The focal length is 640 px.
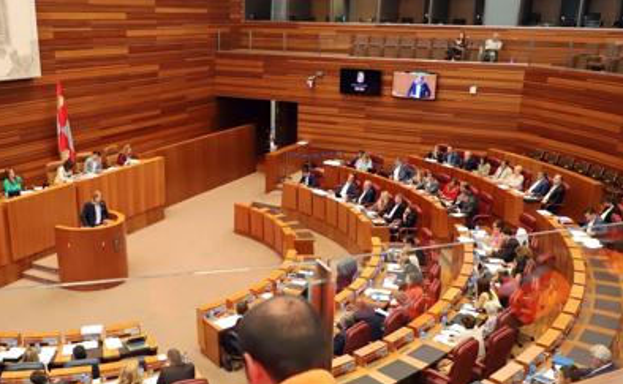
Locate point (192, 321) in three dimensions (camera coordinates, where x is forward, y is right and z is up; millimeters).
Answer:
(7514, -1433, -1556)

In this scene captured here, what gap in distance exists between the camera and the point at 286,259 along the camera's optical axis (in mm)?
9800

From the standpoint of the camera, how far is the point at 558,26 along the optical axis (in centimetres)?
1425

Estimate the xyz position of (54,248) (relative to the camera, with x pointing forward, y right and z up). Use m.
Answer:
(10.43, -4.29, -0.95)

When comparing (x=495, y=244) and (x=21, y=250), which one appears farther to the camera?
(x=21, y=250)

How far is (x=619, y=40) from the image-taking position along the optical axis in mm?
12952

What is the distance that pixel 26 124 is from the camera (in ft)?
37.2

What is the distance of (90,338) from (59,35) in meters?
7.09

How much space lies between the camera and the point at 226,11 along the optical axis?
1648cm

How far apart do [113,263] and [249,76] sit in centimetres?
780

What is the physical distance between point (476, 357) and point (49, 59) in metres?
9.36

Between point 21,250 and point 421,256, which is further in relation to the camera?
point 21,250

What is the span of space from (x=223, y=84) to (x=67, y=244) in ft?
26.5

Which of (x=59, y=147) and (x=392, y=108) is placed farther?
(x=392, y=108)

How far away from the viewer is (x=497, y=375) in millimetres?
5531

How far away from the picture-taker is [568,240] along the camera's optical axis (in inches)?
201

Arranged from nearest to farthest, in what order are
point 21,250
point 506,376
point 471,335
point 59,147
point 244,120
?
point 506,376 → point 471,335 → point 21,250 → point 59,147 → point 244,120

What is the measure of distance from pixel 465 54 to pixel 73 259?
9.28m

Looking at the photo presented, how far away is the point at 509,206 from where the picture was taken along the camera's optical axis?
10931 millimetres

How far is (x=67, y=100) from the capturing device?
12.2 metres

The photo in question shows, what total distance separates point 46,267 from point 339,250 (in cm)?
496

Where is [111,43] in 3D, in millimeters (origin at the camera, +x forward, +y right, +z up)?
(13009, -4082, 3020)

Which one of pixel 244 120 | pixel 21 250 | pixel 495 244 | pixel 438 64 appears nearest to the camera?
pixel 495 244
